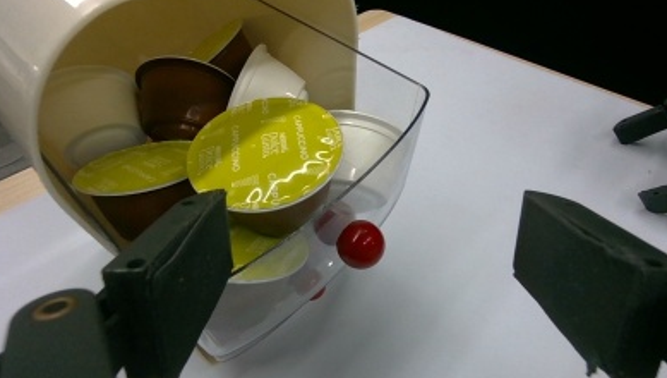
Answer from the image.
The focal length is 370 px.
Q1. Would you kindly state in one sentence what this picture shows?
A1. The picture shows beverage capsules in a cream-coloured container with a clear front, viewed between the dark fingers of a gripper.

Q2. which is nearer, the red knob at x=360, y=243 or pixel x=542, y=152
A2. The red knob at x=360, y=243

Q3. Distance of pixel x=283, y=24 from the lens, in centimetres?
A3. 18.3 cm

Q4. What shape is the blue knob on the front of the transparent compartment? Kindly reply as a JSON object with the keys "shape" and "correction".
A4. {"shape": "round, like a ball", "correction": "The knob is red, not blue."}

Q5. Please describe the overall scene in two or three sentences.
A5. A cream-coloured rounded container with a transparent front compartment rests on a white surface and holds several capsules, some brown with yellow-green lids and others white. A small red ball-shaped knob is attached to the clear front. Dark gripper fingers are visible on the left and right sides of the view.

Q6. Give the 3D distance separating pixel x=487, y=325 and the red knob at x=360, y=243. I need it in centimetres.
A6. 14.7 cm

